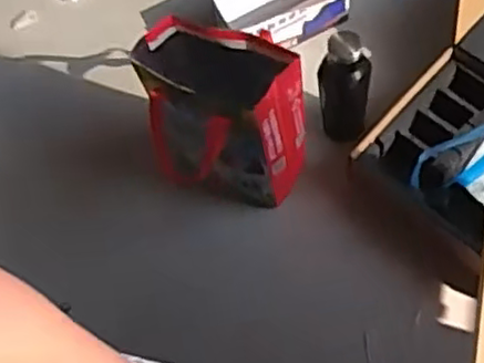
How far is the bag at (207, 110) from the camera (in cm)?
103.8
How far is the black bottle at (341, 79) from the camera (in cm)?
106.6
